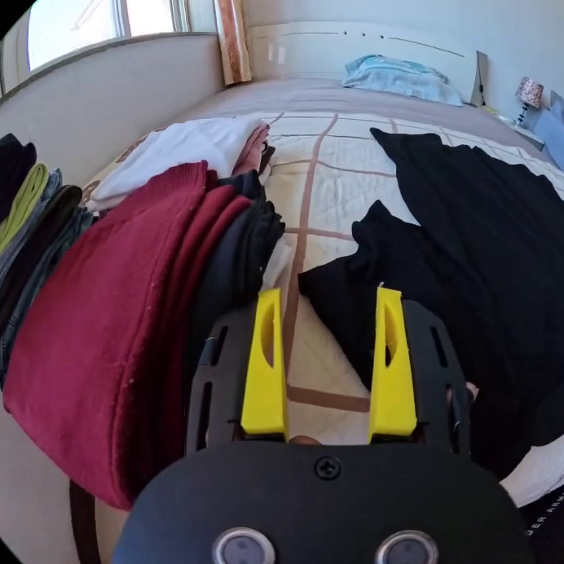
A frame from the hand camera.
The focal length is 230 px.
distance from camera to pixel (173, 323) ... 12cm
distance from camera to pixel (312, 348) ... 20cm
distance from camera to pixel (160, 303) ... 11cm
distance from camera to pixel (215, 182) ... 26cm
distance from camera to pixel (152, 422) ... 9cm
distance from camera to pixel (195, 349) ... 12cm
